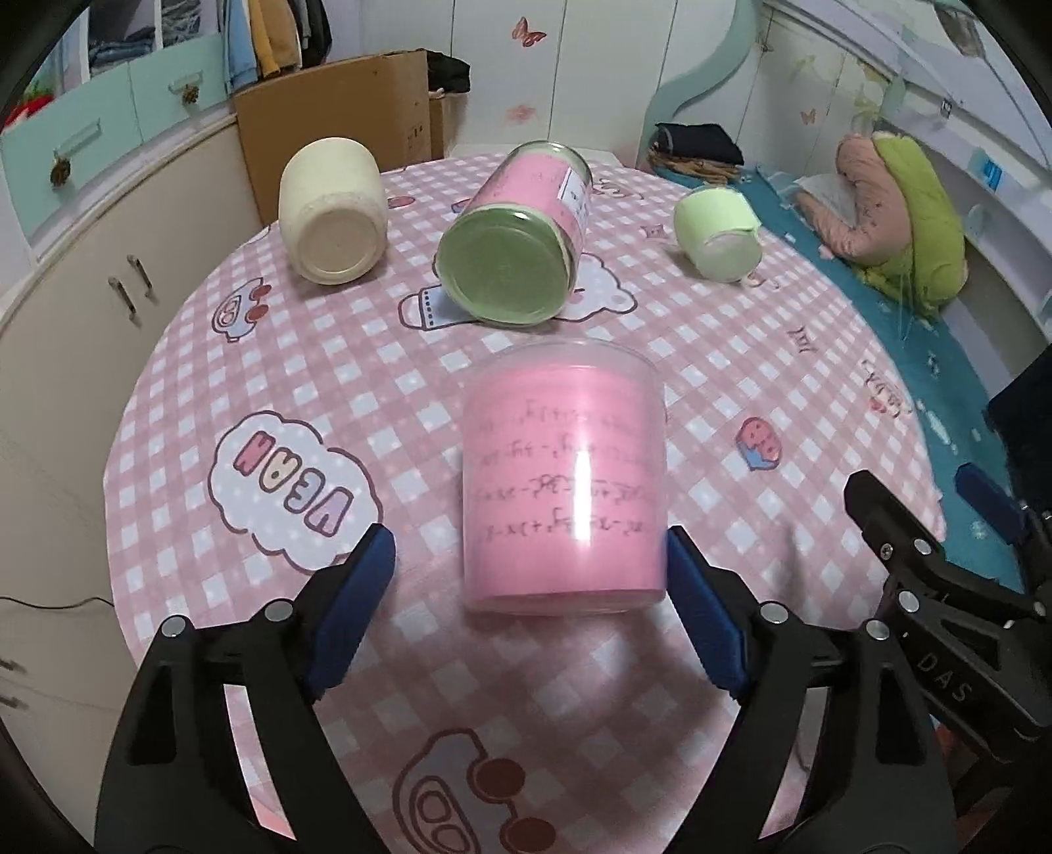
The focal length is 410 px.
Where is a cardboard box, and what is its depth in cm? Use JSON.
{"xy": [367, 99], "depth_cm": 62.4}
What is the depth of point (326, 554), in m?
0.133
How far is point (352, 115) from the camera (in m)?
0.653
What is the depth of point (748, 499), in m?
0.156
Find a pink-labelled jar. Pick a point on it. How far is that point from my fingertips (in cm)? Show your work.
Where the fingertips would meet: pixel (525, 528), depth ~ 13.1 cm
Pink-labelled jar: pixel (564, 422), depth ~ 10.2 cm
Forward = object depth - fingertip depth = 10.2 - 13.1 = -2.9 cm
Right of the fingertips ~ 1.0 cm
Down from the fingertips ~ -3.5 cm
Distance = sqrt(forward**2 + right**2 + down**2) = sqrt((-2.9)**2 + 1.0**2 + (-3.5)**2) = 4.7 cm
